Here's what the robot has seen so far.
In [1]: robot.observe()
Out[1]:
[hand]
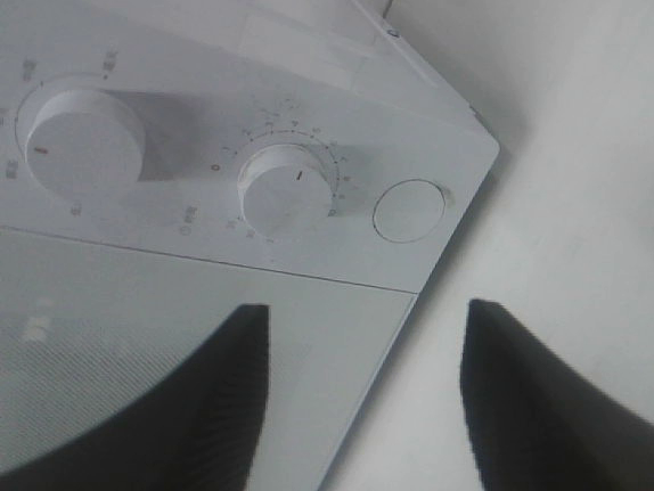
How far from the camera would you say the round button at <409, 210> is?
26.3cm
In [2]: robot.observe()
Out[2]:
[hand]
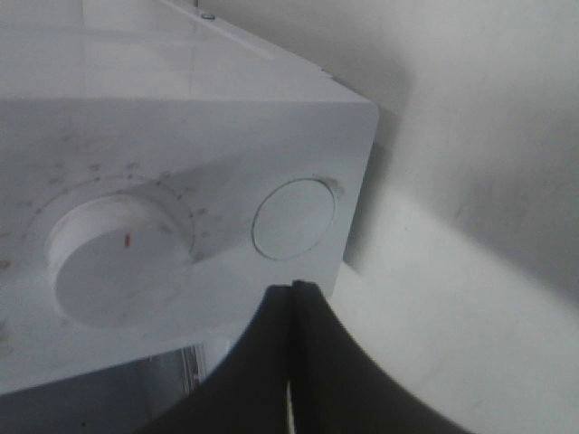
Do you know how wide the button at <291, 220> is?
3.4cm
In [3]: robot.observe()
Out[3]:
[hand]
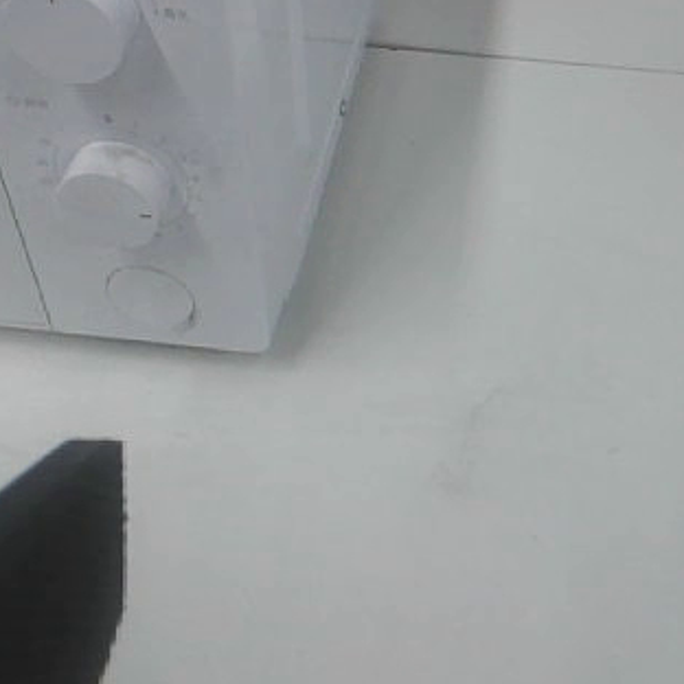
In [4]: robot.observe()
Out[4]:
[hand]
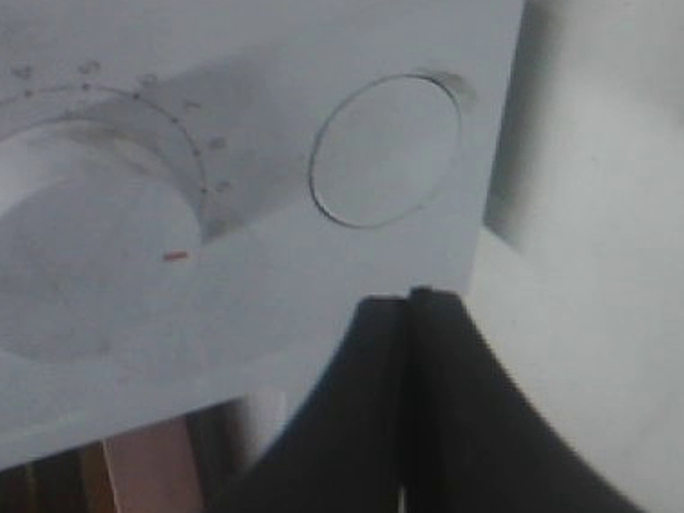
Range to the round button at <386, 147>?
17.9cm
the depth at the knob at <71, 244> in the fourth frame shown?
13.6cm
